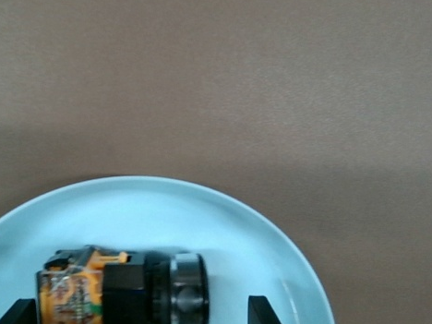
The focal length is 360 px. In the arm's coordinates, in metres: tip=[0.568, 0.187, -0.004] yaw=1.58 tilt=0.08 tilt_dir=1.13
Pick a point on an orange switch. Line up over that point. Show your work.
Orange switch: at (120, 304)
Going straight down, the gripper lands at: (144, 304)
Offset right in the picture: about -0.010 m
Offset up in the picture: about 0.014 m
Picture right, in the arm's axes = (cos(yaw), sin(yaw)) = (cos(1.58), sin(1.58)) = (-0.009, 1.000)
Picture up, in the arm's axes = (-sin(yaw), cos(yaw)) = (-1.000, -0.009)
Move = offset right * picture right + offset up * picture up = -0.010 * (-0.009, 1.000) + 0.014 * (-1.000, -0.009) = (-0.014, -0.010) m
Goal = tip + move = (0.568, 0.187) + (-0.014, -0.010) = (0.554, 0.177) m
Length of the move = sqrt((-0.014)^2 + (-0.010)^2) = 0.017 m
Lined up before the move (within 0.02 m)? 0.017 < 0.02, so yes
